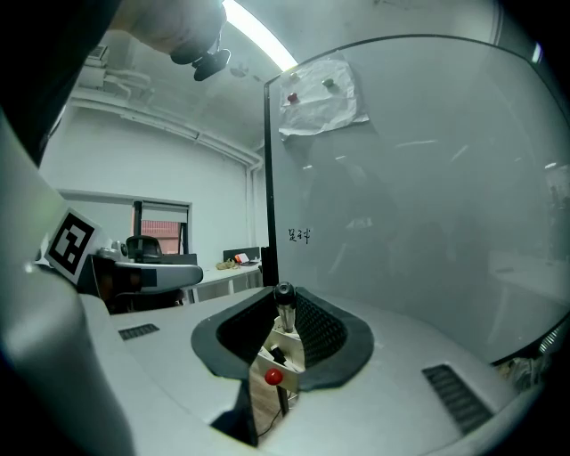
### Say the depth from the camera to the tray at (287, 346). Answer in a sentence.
The distance from the camera to the tray at (287, 346) is 21.2 cm.

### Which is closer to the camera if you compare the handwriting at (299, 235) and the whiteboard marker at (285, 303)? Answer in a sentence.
Measured from the camera, the closer of the handwriting at (299, 235) and the whiteboard marker at (285, 303) is the whiteboard marker.

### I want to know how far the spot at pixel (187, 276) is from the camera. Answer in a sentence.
Seen from the camera, the spot at pixel (187, 276) lies at a depth of 13.4 cm.

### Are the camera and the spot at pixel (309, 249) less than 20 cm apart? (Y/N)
N

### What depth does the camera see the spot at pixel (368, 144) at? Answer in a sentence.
Measured from the camera, the spot at pixel (368, 144) is 19.8 cm away.

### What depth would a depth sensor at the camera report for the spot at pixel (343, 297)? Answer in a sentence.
The estimated depth of the spot at pixel (343, 297) from the camera is 21.4 cm.

